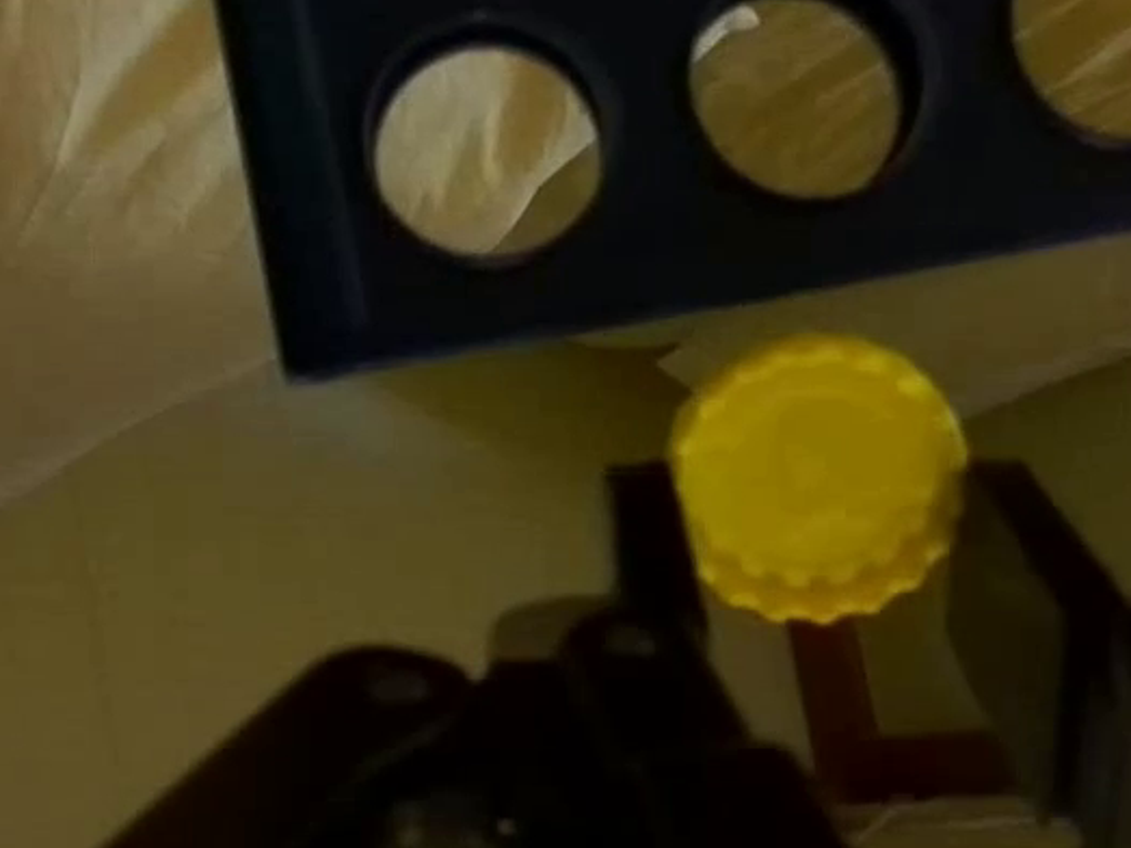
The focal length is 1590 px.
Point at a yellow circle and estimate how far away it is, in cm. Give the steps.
Location: (818, 444)
Endpoints: (785, 340), (861, 613)
Apparent size = √((861 − 785)² + (613 − 340)²) = 283 px
Physical size ≈ 2.9 cm
Distance from the camera = focal length × physical size / apparent size = 1590 × 2.9 / 283 = 16.3 cm
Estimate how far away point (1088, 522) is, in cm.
206.7
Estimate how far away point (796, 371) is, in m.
0.165
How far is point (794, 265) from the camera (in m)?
0.165
